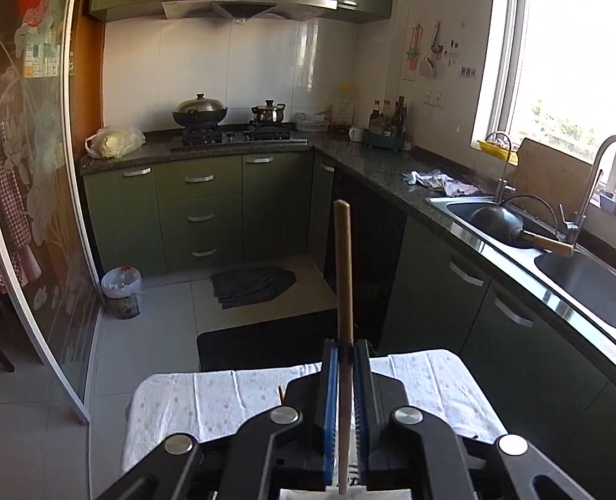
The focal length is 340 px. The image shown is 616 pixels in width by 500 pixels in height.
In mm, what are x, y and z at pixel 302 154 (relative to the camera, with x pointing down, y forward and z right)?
(-526, 1799, -38)

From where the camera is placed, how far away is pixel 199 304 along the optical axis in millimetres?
1780

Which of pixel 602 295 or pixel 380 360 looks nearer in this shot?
pixel 380 360

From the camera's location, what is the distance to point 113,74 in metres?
1.655

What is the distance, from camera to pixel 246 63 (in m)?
1.929

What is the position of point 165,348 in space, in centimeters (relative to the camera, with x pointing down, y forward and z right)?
(46.2, 147.6, -70.1)

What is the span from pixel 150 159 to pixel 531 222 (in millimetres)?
1698

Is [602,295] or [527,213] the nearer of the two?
[602,295]

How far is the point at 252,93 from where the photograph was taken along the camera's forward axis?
2.044 metres

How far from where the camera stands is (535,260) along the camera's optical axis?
0.773 m

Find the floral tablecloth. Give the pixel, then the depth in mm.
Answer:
(216,402), 474 mm

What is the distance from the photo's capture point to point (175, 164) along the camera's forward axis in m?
1.592

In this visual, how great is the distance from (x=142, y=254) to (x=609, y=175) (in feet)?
7.434

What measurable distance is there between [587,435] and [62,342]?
5.567ft

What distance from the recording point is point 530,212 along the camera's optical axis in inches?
40.81

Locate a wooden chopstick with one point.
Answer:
(343, 288)

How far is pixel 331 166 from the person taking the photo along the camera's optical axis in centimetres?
160.7

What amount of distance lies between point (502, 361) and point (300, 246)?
152.0 centimetres
